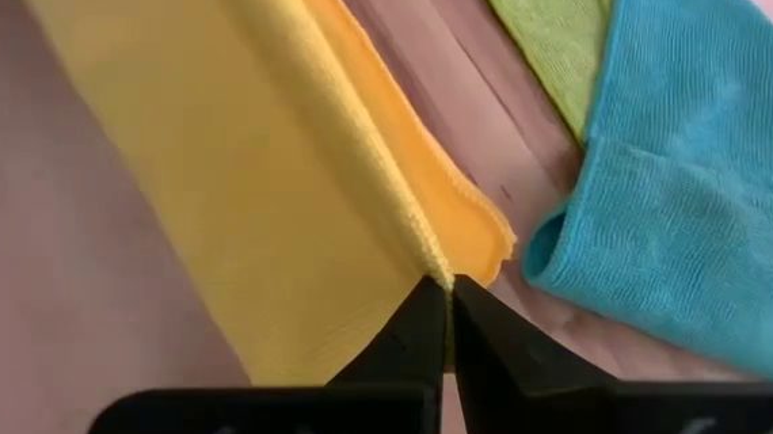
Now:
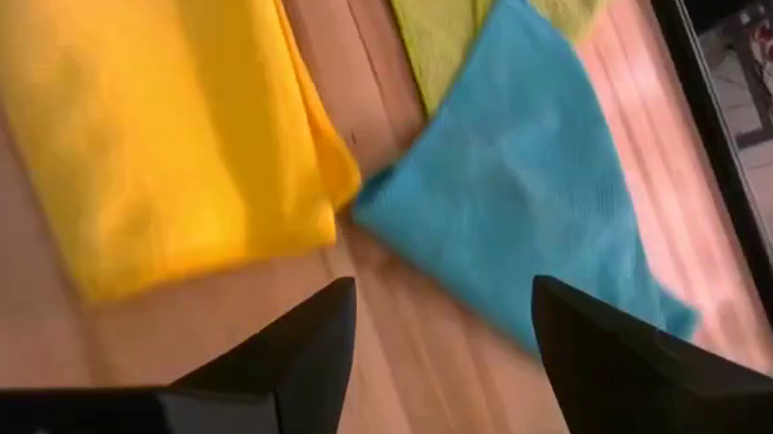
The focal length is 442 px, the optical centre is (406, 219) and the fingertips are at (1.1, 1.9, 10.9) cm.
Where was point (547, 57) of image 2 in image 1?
[700, 9]
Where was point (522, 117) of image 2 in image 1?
[690, 101]
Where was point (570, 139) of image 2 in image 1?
[759, 105]
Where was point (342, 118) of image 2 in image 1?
[486, 175]
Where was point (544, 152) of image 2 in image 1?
[730, 136]
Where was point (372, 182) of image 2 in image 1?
[542, 244]
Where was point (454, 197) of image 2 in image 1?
[637, 233]
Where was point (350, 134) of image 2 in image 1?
[501, 190]
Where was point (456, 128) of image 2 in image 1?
[616, 147]
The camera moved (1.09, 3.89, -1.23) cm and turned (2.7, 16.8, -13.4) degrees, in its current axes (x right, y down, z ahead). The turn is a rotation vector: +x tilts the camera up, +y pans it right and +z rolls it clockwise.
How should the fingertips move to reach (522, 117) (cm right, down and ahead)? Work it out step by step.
In image 1: (690, 101)
Lens distortion: small
With the camera's turn undone = (690, 101) rotated by (-2.7, -16.8, 13.4) degrees = (545, 182)
Shift in y = 182 - 117 = 65 px
Pixels from centre = 182 - 219 = -37 px
Depth = (focal length * move down - pixels from centre * move ahead) / shift = (442 * 3.89 - (-37) * (-1.23)) / 65 = (1719.38 - 45.51) / 65 = 1673.87 / 65 = 25.8 cm
Right of the camera = (x - centre x) * depth / focal length = (522 - 406) * 25.8 / 442 = 6.8 cm
Down from the camera = (y - centre y) * depth / focal length = (117 - 219) * 25.8 / 442 = -6.0 cm
Offset = (right, down, depth) - fingertips = (6.8, -6.0, 25.8) - (1.1, 1.9, 10.9) = (5.7, -7.9, 14.9) cm
Between the fingers? no
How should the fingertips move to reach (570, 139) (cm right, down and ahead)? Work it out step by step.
In image 1: (759, 105)
Lens distortion: small
With the camera's turn undone = (759, 105) rotated by (-2.7, -16.8, 13.4) degrees = (593, 200)
Shift in y = 200 - 139 = 61 px
Pixels from centre = 200 - 219 = -19 px
Depth = (focal length * move down - pixels from centre * move ahead) / shift = (442 * 3.89 - (-19) * (-1.23)) / 61 = (1719.38 - 23.37) / 61 = 1696.01 / 61 = 27.8 cm
Right of the camera = (x - centre x) * depth / focal length = (570 - 406) * 27.8 / 442 = 10.3 cm
Down from the camera = (y - centre y) * depth / focal length = (139 - 219) * 27.8 / 442 = -5.0 cm
Offset = (right, down, depth) - fingertips = (10.3, -5.0, 27.8) - (1.1, 1.9, 10.9) = (9.2, -6.9, 16.9) cm
Between the fingers? no
